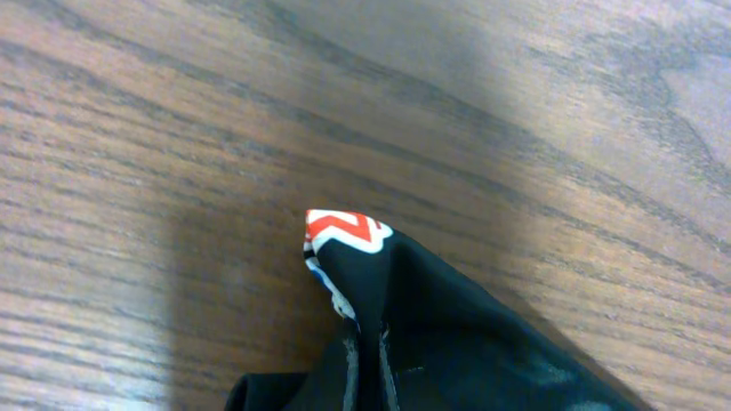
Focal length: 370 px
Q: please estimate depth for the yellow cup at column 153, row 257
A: Not in frame.
Q: The black cloth at column 457, row 331 is how far from the camera?
A: 10.6cm.
Q: For this image, determine the depth of the spot at column 448, row 233.
A: 10.6cm.
